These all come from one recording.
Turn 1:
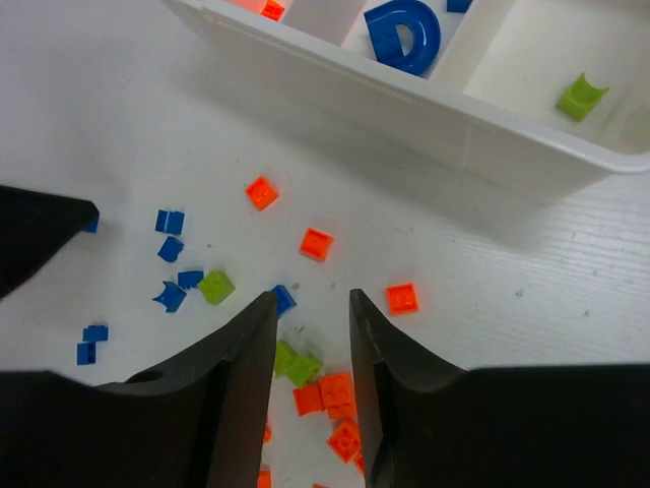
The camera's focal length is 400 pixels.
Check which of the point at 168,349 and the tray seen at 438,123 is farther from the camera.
The farther one is the point at 168,349.
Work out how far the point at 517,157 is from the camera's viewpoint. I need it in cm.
The depth is 16.0cm.
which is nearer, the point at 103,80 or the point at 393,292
The point at 393,292 sits closer.
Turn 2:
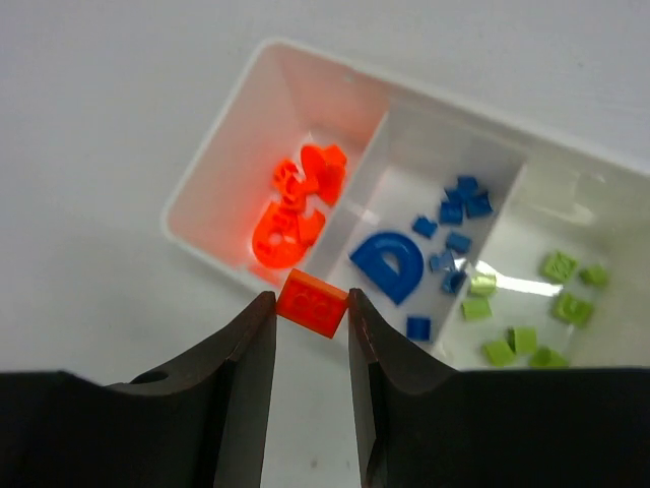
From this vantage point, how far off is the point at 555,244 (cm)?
Roughly 26.9cm from the viewpoint.
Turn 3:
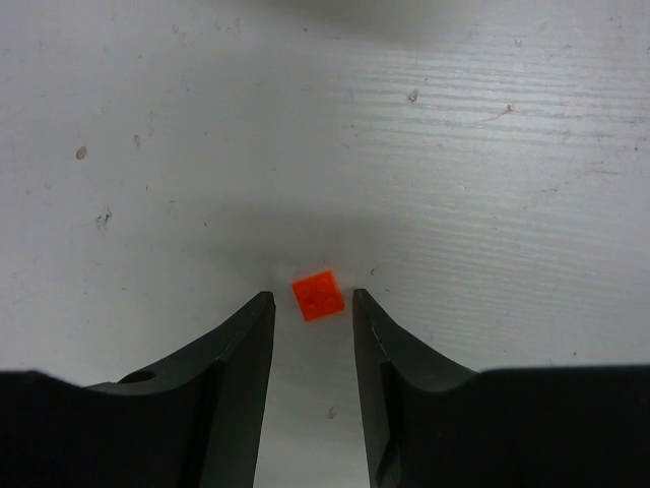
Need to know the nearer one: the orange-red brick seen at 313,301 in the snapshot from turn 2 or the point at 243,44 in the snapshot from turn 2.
The orange-red brick seen at 313,301 in the snapshot from turn 2, by the look of it.
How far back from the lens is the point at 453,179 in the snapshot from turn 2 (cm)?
The depth is 28.8cm.
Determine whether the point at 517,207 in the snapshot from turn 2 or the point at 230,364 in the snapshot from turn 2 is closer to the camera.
The point at 230,364 in the snapshot from turn 2, by the look of it.
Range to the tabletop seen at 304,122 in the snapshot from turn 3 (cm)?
14.5cm, roughly.
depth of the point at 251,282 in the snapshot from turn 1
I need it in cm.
It's about 26.3cm away.
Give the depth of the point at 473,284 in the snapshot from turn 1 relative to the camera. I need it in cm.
Its depth is about 22.3cm.
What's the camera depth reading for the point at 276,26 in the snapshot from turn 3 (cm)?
Somewhere near 14.1cm.
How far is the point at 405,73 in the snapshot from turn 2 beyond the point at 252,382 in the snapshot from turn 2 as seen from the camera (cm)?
Around 23.3cm deeper.
